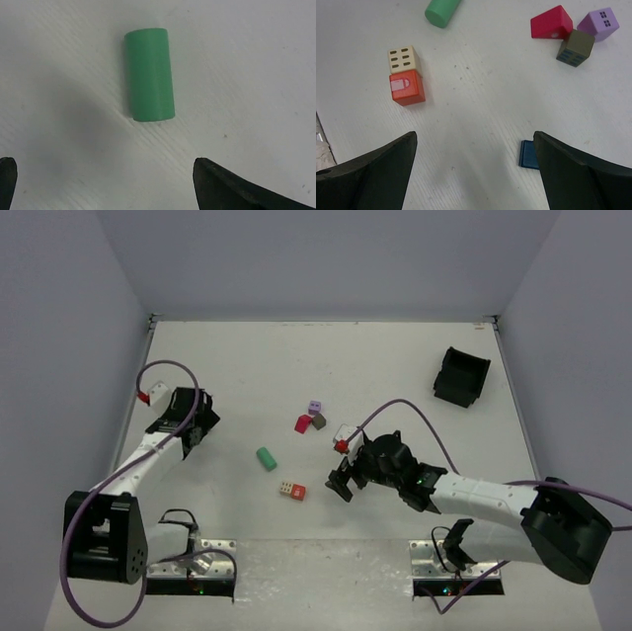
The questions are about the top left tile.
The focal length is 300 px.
Question: How far should the end effector advance along its axis to be level with the green cylinder located at 148,74?
Answer: ~2.9 in

Question: The green cylinder located at 148,74 sideways from the fingers: how far?
Answer: right 1.1 in

